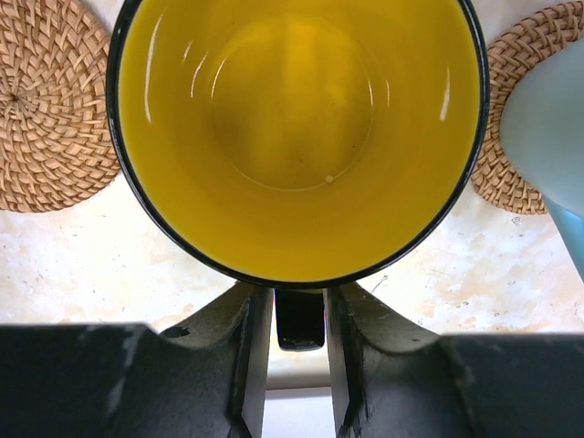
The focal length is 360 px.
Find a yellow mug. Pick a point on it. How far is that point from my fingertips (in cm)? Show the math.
Where the fingertips would meet: pixel (298, 265), depth ≈ 14.9 cm
Yellow mug: pixel (298, 137), depth ≈ 15.8 cm
Ahead = object depth - fingertip depth = 15.8 - 14.9 = 0.9 cm
Right of the fingertips ≈ 0.0 cm
Down from the fingertips ≈ -5.6 cm
Distance = √(ahead² + right² + down²) = √(0.9² + 0.0² + (-5.6)²) = 5.7 cm
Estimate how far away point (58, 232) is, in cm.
18.4
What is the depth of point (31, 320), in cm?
19.9
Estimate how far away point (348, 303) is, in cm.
9.3
